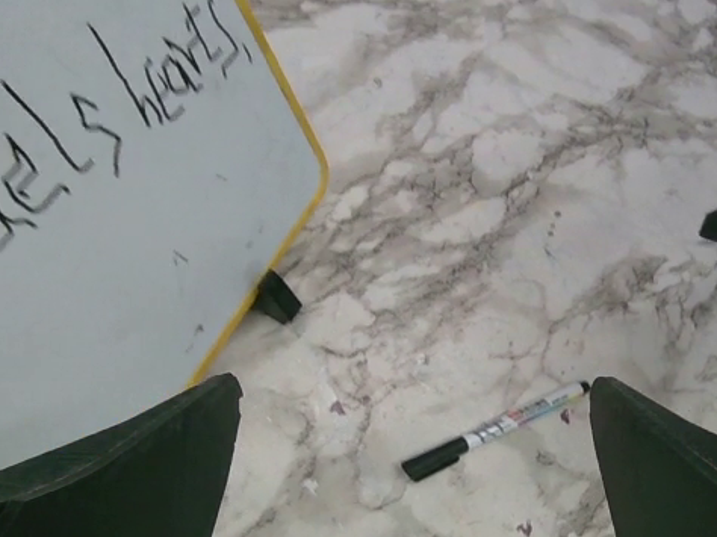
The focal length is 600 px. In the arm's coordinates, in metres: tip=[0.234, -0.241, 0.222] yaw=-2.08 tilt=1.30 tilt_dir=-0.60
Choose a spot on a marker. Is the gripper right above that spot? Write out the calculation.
Marker: pixel (496, 430)
Going straight down, the gripper lands at: (305, 489)
Gap right in the picture ≈ 0.116 m
Gap up in the picture ≈ 0.042 m
Picture right, in the arm's axes = (cos(yaw), sin(yaw)) = (cos(-2.08), sin(-2.08)) = (-0.487, -0.873)
Picture up, in the arm's axes = (-sin(yaw), cos(yaw)) = (0.873, -0.487)
Move = gap right · picture right + gap up · picture up = 0.116 · (-0.487, -0.873) + 0.042 · (0.873, -0.487) = (-0.020, -0.122) m
Goal = tip + move = (0.234, -0.241) + (-0.020, -0.122) = (0.214, -0.363) m
Distance to move = √((-0.020)² + (-0.122)²) = 0.124 m
Lined up (within 0.02 m)? 0.124 ≥ 0.02, so no
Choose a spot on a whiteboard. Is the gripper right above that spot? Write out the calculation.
Whiteboard: pixel (120, 324)
Going straight down, the gripper lands at: (305, 489)
Gap right in the picture ≈ -0.095 m
Gap up in the picture ≈ 0.058 m
Picture right, in the arm's axes = (cos(yaw), sin(yaw)) = (cos(-2.08), sin(-2.08)) = (-0.487, -0.873)
Picture up, in the arm's axes = (-sin(yaw), cos(yaw)) = (0.873, -0.487)
Move = gap right · picture right + gap up · picture up = -0.095 · (-0.487, -0.873) + 0.058 · (0.873, -0.487) = (0.097, 0.055) m
Goal = tip + move = (0.234, -0.241) + (0.097, 0.055) = (0.331, -0.186) m
Distance to move = √(0.097² + 0.055²) = 0.112 m
Lined up (within 0.02 m)? 0.112 ≥ 0.02, so no
